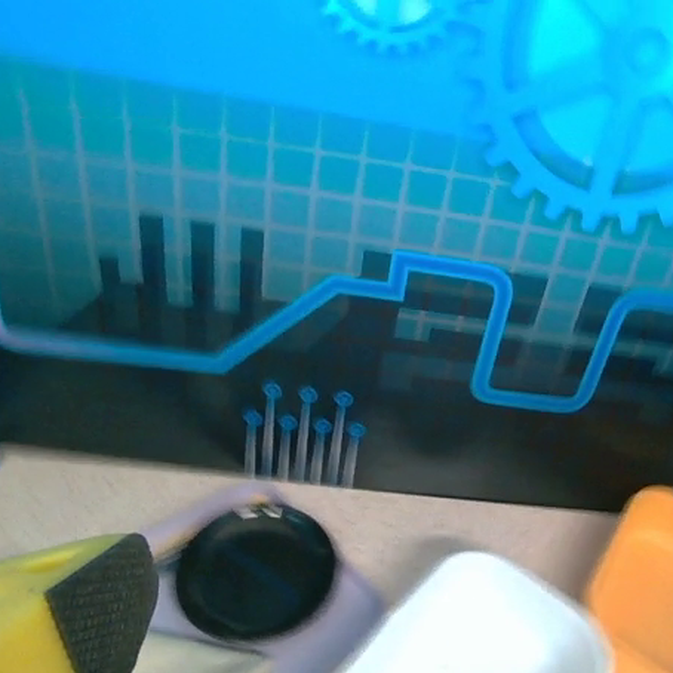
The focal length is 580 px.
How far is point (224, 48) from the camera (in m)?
0.43
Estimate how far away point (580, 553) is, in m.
0.64
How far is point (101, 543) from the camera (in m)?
0.08
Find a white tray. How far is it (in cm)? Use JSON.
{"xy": [467, 638], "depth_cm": 52.6}
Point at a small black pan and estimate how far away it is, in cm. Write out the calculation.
Location: (255, 571)
Opposite edges: (185, 619), (325, 532)
Size in the image = sqrt((325 - 185)^2 + (619 - 532)^2) = 165 px
Physical size ≈ 14.4 cm
Depth = focal length * physical size / size in the image = 580 * 14.4 / 165 = 50.6 cm
